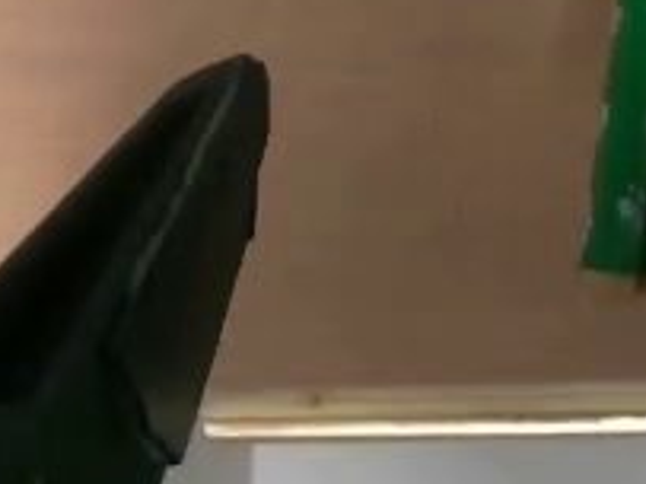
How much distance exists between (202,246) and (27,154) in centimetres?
4.6

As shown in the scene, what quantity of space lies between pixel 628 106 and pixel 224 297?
0.050m

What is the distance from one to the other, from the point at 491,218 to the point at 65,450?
0.198 feet

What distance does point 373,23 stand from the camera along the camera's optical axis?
13.7 cm

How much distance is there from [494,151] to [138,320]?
0.173 ft

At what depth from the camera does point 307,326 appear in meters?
0.135

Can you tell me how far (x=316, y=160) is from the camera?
137mm

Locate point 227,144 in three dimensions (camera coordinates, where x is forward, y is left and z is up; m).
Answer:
(0.116, 0.009, 0.010)

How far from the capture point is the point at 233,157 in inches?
4.64

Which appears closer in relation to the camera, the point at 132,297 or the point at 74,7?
the point at 132,297

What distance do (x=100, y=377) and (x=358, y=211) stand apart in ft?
0.161

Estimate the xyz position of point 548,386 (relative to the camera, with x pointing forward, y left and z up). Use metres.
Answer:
(0.126, -0.027, -0.018)

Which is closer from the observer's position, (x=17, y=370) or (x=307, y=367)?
(x=17, y=370)

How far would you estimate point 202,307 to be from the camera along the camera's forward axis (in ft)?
0.364

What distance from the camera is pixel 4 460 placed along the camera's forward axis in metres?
0.083

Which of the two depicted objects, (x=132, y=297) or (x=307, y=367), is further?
(x=307, y=367)

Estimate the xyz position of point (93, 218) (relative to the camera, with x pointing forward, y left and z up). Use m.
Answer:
(0.102, 0.020, 0.003)

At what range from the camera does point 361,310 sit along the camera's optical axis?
13.3 centimetres

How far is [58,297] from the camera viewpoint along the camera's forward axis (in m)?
0.098

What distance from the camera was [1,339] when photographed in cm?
9.3

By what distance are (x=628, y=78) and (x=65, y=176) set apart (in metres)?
0.073
